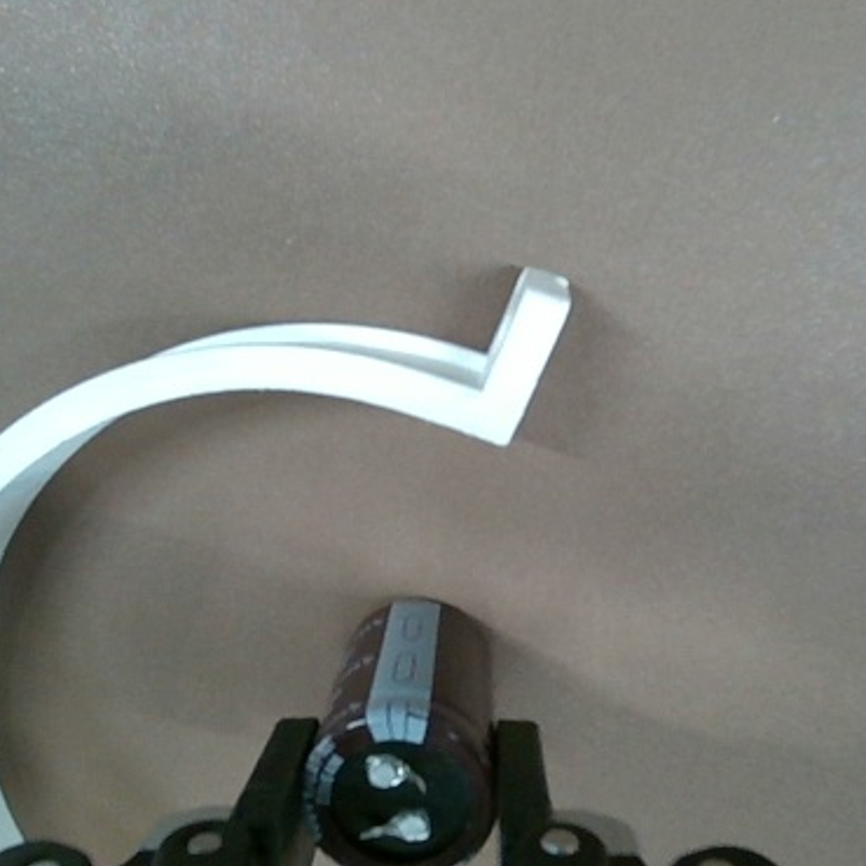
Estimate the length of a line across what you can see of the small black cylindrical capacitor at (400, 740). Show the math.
True size ≈ 2.6 cm
Edge pixels: (319, 740), (490, 740)
Size in the image = 490 - 319 = 171 px
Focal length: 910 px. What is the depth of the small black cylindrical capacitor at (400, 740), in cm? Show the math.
Depth = focal length · true size / size in the image = 910 · 2.6 / 171 = 13.8 cm
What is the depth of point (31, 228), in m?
0.16
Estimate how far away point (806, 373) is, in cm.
15.9
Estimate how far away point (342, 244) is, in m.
0.16
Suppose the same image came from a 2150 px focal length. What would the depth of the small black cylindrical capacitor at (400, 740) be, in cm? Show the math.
Depth = focal length · true size / size in the image = 2150 · 2.6 / 171 = 32.7 cm
